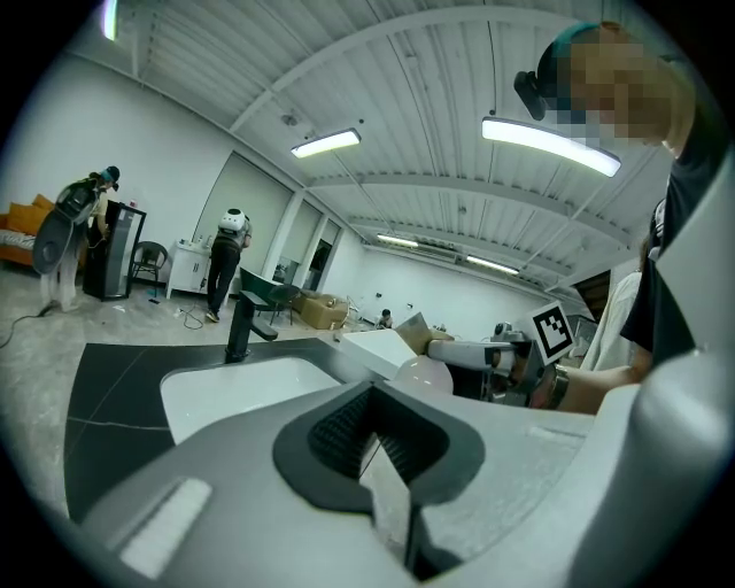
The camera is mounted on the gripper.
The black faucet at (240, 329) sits 15 in from the camera.
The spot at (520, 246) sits 105 in from the camera.
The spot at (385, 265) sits 199 in from the camera.
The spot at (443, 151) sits 62 in from the camera.
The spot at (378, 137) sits 67 in from the camera.
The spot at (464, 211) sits 101 in from the camera.
